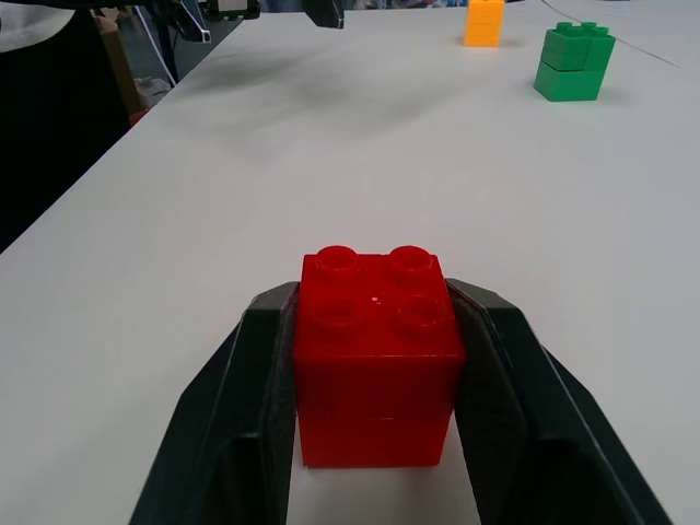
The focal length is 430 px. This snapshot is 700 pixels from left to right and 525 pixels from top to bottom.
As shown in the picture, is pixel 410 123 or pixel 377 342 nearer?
pixel 377 342

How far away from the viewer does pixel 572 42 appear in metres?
0.261

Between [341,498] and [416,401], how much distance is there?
34 mm

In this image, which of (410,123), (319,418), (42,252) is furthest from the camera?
(410,123)

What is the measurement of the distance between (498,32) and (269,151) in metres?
0.280

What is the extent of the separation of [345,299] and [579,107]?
25.9 cm

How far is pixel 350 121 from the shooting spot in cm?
27.7

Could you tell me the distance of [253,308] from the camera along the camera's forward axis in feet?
0.249

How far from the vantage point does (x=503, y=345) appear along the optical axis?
0.065 meters

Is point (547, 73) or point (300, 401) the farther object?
point (547, 73)

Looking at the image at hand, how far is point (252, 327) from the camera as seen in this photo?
7.0cm

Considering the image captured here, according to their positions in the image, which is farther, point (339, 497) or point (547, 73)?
point (547, 73)

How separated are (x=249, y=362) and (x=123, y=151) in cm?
25.1

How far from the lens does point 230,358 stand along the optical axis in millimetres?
66

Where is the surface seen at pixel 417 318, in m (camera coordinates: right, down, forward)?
(0.013, 0.011, 0.079)

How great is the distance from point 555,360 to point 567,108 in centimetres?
25.4

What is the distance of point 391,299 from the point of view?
0.279 feet

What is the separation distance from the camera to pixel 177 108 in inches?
12.83

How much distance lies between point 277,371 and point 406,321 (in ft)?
0.084

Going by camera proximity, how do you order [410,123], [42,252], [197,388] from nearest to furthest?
1. [197,388]
2. [42,252]
3. [410,123]

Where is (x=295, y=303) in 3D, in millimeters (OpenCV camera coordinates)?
(-10, 9, 86)

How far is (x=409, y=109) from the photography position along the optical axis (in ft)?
0.937

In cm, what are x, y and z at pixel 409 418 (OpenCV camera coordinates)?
(1.3, 3.2, 8.6)
